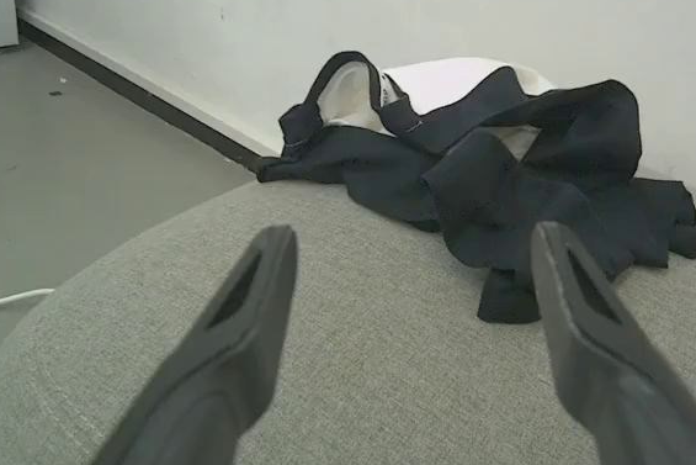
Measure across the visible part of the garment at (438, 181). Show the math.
Real size ≈ 29.7 cm
Edges: (282, 155), (695, 225)
Size in the image = √((695 − 282)² + (225 − 155)²) = 419 px
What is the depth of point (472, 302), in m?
0.34
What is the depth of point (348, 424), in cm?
27.2
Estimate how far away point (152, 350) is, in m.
0.30
